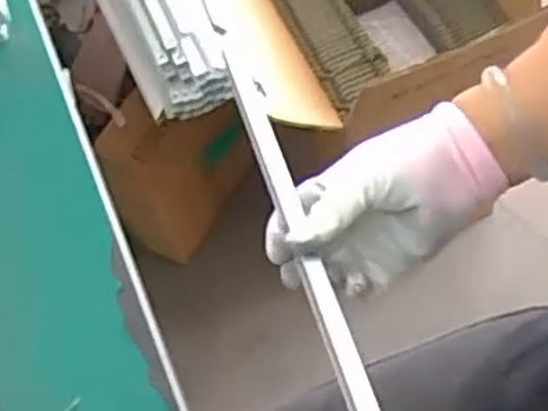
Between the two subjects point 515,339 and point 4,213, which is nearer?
point 4,213

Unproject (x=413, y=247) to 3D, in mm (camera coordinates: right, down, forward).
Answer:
(85, 25, 499)

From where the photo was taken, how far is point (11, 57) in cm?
53.8

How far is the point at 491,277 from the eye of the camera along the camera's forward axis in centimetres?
117.7

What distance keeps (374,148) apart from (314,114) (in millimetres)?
414

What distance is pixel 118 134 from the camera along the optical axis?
113.7 cm

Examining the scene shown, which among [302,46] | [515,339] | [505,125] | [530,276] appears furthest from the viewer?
[530,276]

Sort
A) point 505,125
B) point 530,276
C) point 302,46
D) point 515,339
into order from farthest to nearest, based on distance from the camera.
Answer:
1. point 530,276
2. point 302,46
3. point 515,339
4. point 505,125

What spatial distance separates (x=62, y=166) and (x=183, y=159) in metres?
0.68

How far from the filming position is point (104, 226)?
476 millimetres

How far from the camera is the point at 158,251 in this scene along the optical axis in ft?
3.98

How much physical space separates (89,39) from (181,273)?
1.178 ft

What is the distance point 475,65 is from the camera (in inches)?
34.83

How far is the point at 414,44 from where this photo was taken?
41.80 inches

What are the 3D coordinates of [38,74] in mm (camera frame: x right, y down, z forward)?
(-153, -85, 535)

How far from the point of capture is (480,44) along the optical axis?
840mm

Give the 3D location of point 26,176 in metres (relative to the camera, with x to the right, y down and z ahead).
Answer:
(-0.147, -0.017, 0.491)

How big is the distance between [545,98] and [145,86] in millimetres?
394

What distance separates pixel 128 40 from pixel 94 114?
44.2 centimetres

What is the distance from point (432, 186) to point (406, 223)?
3.3 centimetres

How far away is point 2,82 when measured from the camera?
52.7cm

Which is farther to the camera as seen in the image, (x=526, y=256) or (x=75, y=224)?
(x=526, y=256)

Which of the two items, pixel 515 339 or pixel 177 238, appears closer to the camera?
pixel 515 339
